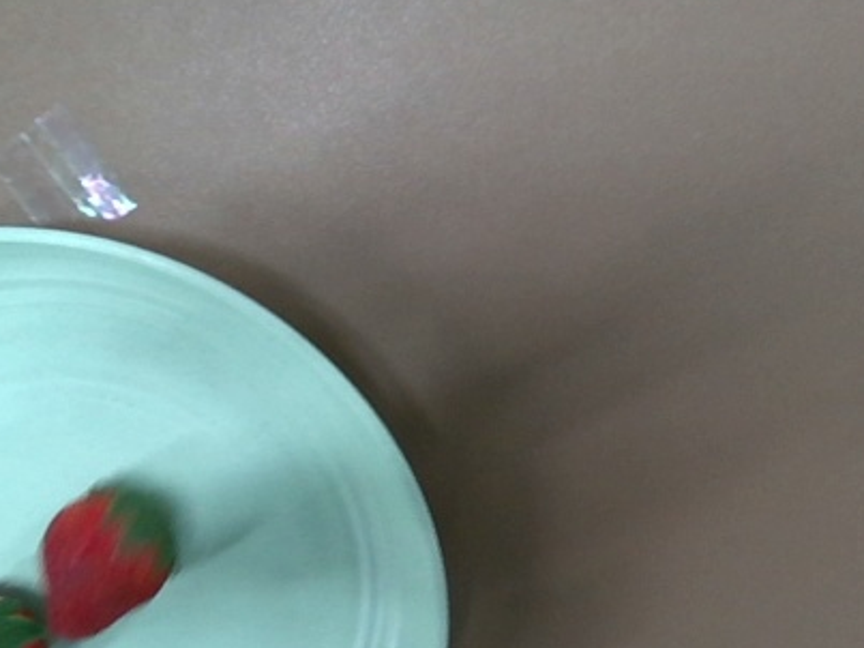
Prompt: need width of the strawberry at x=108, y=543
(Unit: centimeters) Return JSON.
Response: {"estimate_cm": 3}

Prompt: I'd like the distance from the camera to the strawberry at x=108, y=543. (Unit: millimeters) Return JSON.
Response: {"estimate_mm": 209}

